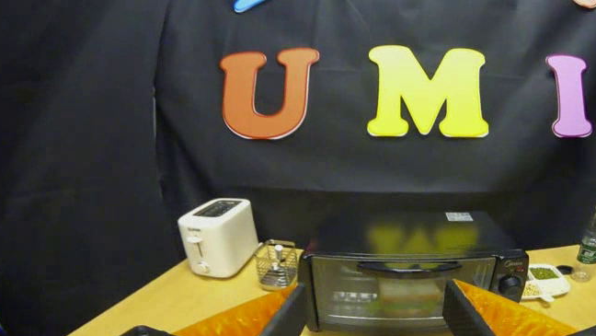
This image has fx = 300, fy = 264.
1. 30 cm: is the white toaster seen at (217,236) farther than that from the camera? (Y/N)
Y
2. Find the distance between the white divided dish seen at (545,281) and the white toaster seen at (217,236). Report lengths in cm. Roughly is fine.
67 cm
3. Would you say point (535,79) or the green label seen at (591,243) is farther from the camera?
point (535,79)
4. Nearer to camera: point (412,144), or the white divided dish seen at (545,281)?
the white divided dish seen at (545,281)
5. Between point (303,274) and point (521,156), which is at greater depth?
point (521,156)
